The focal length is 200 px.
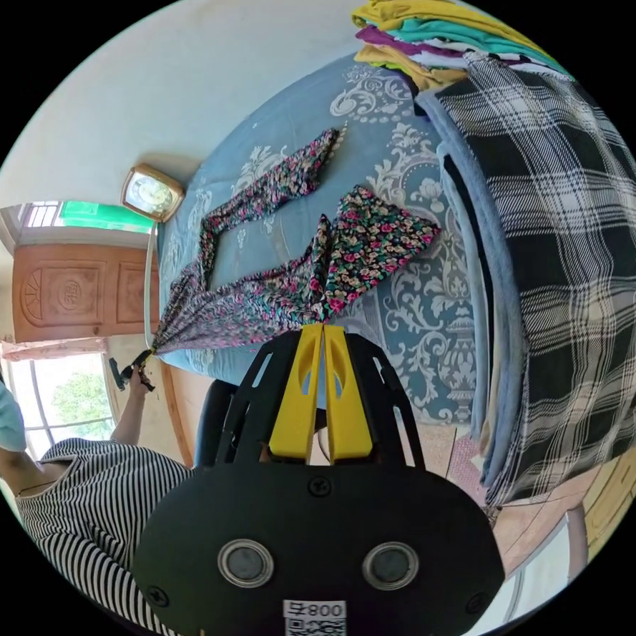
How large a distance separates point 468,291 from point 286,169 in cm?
33.7

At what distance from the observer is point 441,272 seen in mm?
185

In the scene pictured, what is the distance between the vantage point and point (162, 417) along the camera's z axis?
2107 mm

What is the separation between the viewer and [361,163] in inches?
9.17

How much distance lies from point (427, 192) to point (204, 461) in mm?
665

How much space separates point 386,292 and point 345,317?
6.0 cm

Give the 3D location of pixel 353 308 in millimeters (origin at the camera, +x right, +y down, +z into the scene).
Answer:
(44, -12, 246)

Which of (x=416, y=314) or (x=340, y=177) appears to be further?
(x=340, y=177)

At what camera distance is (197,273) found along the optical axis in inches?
18.92

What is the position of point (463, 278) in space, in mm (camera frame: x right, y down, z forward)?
(148, -42, 171)

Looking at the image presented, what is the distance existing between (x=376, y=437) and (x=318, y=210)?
0.969 ft

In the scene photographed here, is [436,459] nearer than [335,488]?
No

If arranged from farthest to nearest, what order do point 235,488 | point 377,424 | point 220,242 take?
1. point 220,242
2. point 377,424
3. point 235,488

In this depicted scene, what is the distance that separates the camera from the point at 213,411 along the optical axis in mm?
423

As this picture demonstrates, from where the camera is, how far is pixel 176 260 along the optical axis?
675 millimetres

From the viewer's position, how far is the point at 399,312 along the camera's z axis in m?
0.211

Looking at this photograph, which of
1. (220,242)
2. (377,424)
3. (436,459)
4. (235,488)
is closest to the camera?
(235,488)

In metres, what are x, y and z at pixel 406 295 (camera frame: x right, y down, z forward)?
(0.097, -0.026, 0.207)

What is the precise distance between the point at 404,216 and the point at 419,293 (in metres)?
0.089

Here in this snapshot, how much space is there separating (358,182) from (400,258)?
136 millimetres

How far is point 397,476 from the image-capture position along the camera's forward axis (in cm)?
4.3

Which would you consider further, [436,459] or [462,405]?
[436,459]

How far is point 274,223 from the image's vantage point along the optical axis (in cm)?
33.2
